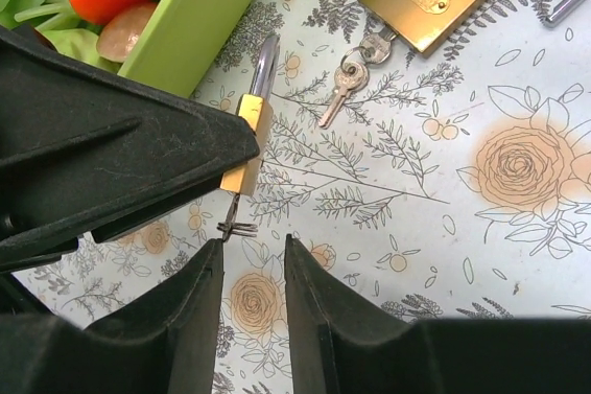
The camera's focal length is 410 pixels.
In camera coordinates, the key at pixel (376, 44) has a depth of 24.2 centimeters.
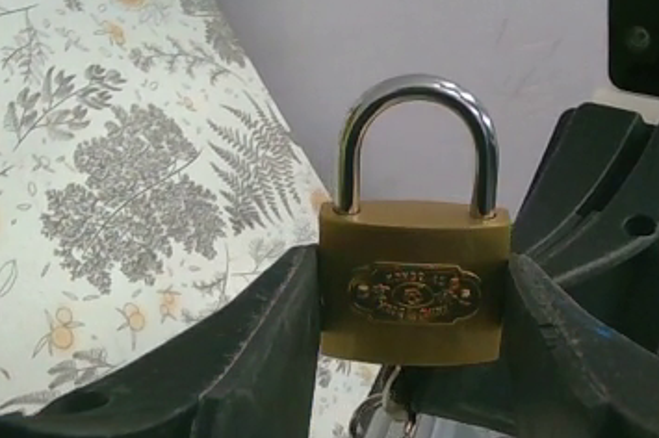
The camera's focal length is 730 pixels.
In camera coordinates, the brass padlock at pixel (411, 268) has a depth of 13.5 centimeters.
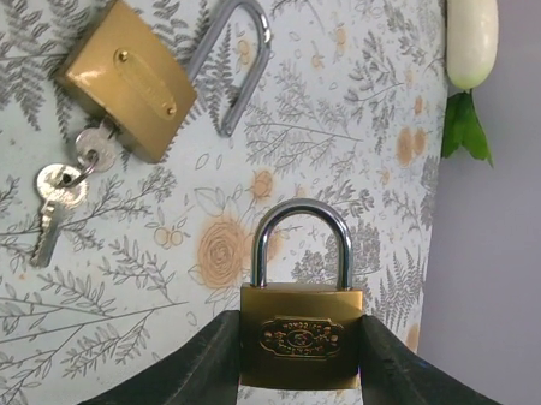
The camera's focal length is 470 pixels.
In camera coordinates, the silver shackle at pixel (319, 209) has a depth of 13.9 centimeters.
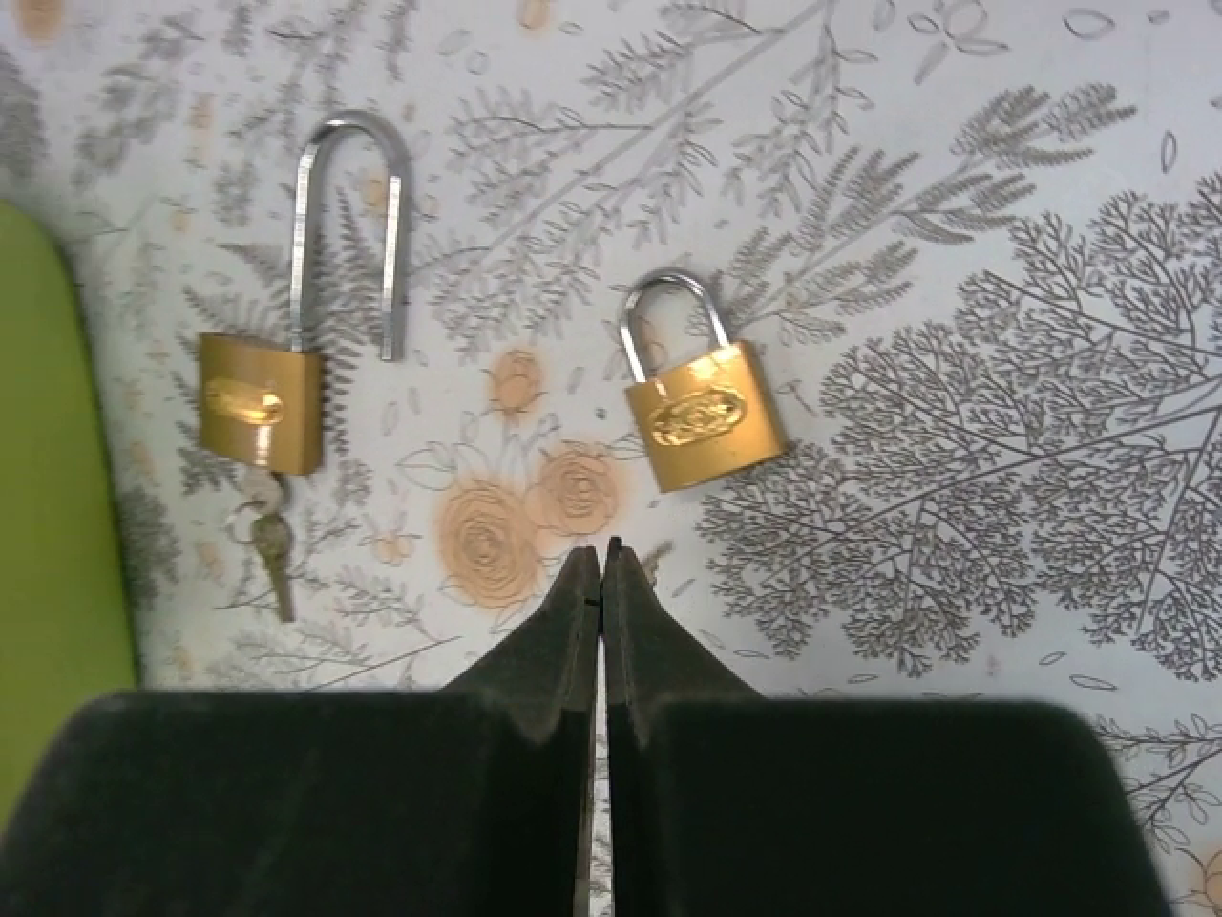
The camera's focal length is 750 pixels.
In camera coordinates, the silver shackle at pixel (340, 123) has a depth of 24.9 centimeters.
